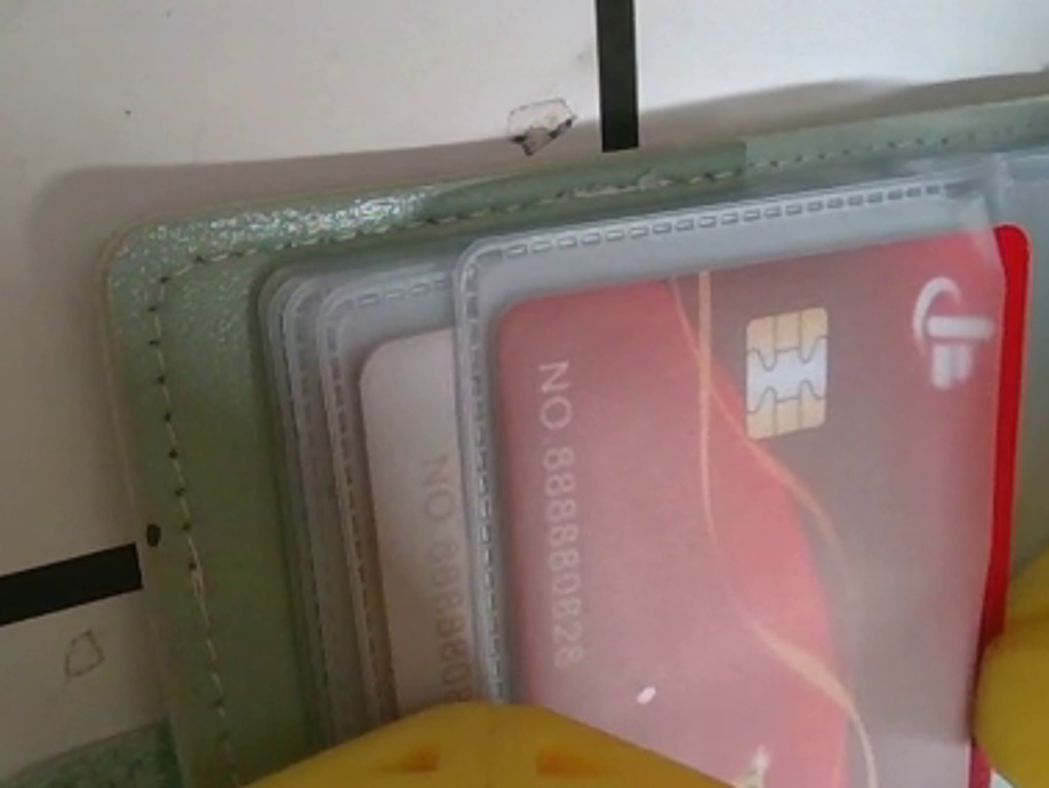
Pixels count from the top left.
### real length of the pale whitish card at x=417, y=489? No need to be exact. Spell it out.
thirty-one millimetres

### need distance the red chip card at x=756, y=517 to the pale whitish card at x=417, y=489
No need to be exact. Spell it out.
thirty-three millimetres

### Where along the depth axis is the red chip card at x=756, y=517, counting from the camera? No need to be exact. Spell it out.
one hundred one millimetres

